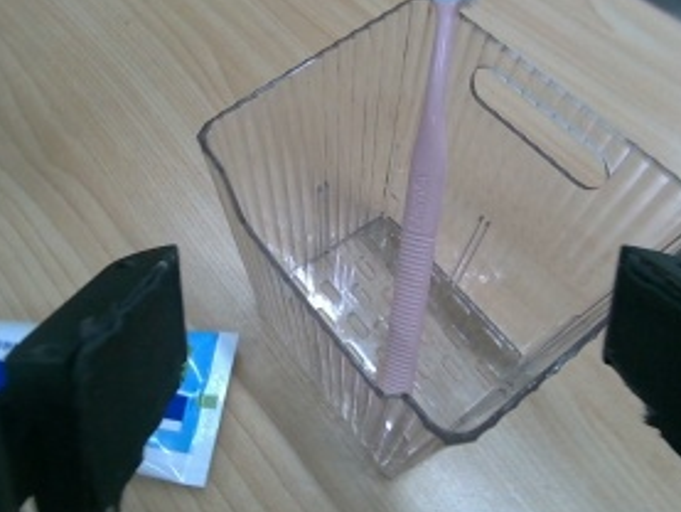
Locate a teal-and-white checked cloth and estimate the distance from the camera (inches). No teal-and-white checked cloth visible.
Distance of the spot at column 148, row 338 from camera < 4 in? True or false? True.
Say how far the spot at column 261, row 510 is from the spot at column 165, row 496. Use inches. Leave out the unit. 1.4
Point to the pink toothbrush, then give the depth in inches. column 419, row 232, 7.2 in
